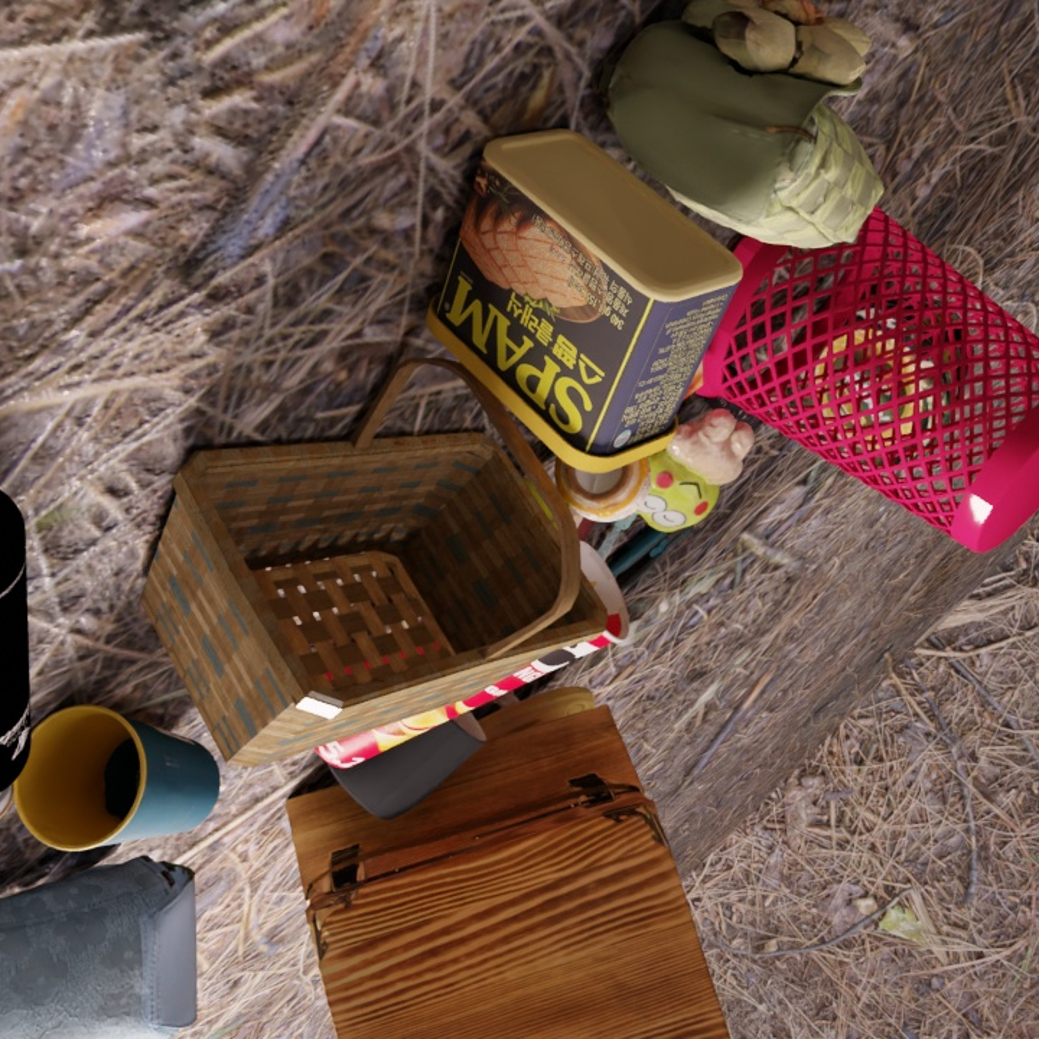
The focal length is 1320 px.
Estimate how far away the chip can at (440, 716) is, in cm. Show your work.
Opposite edges: (336, 770), (604, 561)
True size parallel to the image plane ≈ 22.3 cm
Size in pixels = sqrt((604 - 336)^2 + (770 - 561)^2) = 340 px
Distance = focal length * true size / size in pixels = 1320 * 22.3 / 340 = 86.6 cm
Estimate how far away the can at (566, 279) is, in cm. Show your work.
Opposite edges: (464, 212), (689, 389)
True size parallel to the image plane ≈ 13.8 cm
Size in pixels = sqrt((689 - 464)^2 + (389 - 212)^2) = 286 px
Distance = focal length * true size / size in pixels = 1320 * 13.8 / 286 = 63.7 cm
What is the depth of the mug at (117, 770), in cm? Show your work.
Opposite edges: (13, 783), (220, 783)
True size parallel to the image plane ≈ 12.0 cm
Size in pixels = 220 - 13 = 207 px
Distance = focal length * true size / size in pixels = 1320 * 12.0 / 207 = 76.5 cm
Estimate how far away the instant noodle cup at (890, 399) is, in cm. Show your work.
Opposite edges: (762, 355), (987, 356)
True size parallel to the image plane ≈ 18.2 cm
Size in pixels = sqrt((987 - 762)^2 + (356 - 355)^2) = 225 px
Distance = focal length * true size / size in pixels = 1320 * 18.2 / 225 = 106.8 cm
